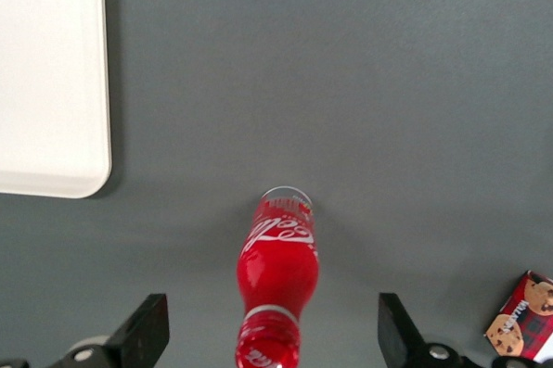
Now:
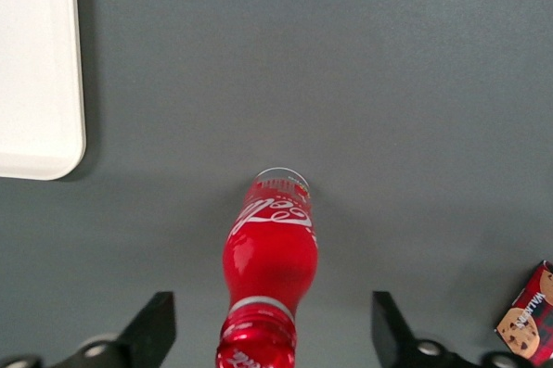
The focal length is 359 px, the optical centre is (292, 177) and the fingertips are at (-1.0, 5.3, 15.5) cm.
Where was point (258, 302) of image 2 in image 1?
[268, 310]
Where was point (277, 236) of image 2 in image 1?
[284, 253]
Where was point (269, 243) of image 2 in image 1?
[277, 259]
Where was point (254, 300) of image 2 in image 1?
[265, 308]
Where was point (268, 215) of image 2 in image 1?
[276, 234]
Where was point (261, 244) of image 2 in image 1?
[270, 259]
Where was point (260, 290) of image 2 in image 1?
[269, 299]
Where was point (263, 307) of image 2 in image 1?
[272, 314]
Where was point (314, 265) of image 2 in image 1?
[315, 277]
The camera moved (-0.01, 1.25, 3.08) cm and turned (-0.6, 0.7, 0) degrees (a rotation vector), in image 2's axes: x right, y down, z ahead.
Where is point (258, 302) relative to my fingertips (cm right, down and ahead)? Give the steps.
In image 1: (268, 310)
Lens distortion: small
Without the rotation = (268, 310) rotated by (0.6, -0.7, 0) degrees = (264, 306)
Shift in x = 264 - 258 = 6 px, too small to triangulate
Depth by eye ≈ 13.9 cm
Right of the camera = (x - centre x) * depth / focal length = (258 - 292) * 13.9 / 359 = -1.3 cm
Down from the camera = (y - centre y) * depth / focal length = (302 - 177) * 13.9 / 359 = 4.8 cm
Offset = (right, down, depth) - fingertips = (-1.3, 4.8, 13.9) - (-1.0, 5.3, 15.5) = (-0.3, -0.5, -1.6) cm
Would the fingertips close on that exact spot? yes
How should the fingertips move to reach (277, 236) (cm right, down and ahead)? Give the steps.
In image 1: (284, 253)
Lens distortion: small
Without the rotation = (284, 253) rotated by (0.6, -0.7, 0) degrees = (280, 249)
Shift in y = 249 - 236 = 13 px
Pixels from centre = 249 - 177 = 72 px
Depth = (focal length * move down - pixels from centre * move ahead) / shift = (359 * 1.25 - 72 * 3.08) / 13 = (448.75 - 221.76) / 13 = 226.99 / 13 = 17.5 cm
Right of the camera = (x - centre x) * depth / focal length = (277 - 292) * 17.5 / 359 = -0.7 cm
Down from the camera = (y - centre y) * depth / focal length = (236 - 177) * 17.5 / 359 = 2.9 cm
Offset = (right, down, depth) - fingertips = (-0.7, 2.9, 17.5) - (-1.0, 5.3, 15.5) = (0.3, -2.4, 2.0) cm
Would the fingertips close on that exact spot? no
